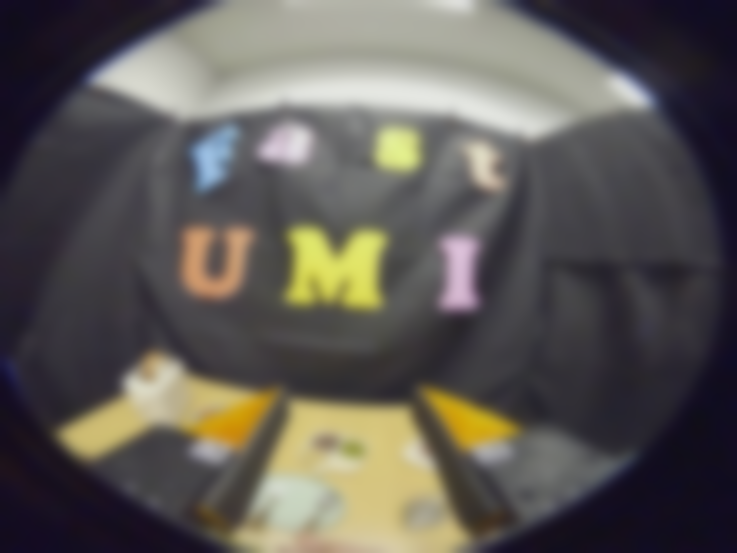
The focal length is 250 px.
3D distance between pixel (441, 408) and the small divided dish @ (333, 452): 21.1 inches
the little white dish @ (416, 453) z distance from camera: 17.7 inches
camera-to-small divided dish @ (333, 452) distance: 17.3 inches
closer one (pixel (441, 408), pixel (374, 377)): Pixel (441, 408)
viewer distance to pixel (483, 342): 34.0 inches
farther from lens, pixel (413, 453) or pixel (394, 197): Pixel (394, 197)
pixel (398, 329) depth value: 33.2 inches
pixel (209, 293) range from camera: 30.2 inches
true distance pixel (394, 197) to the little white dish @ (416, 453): 37.2 inches
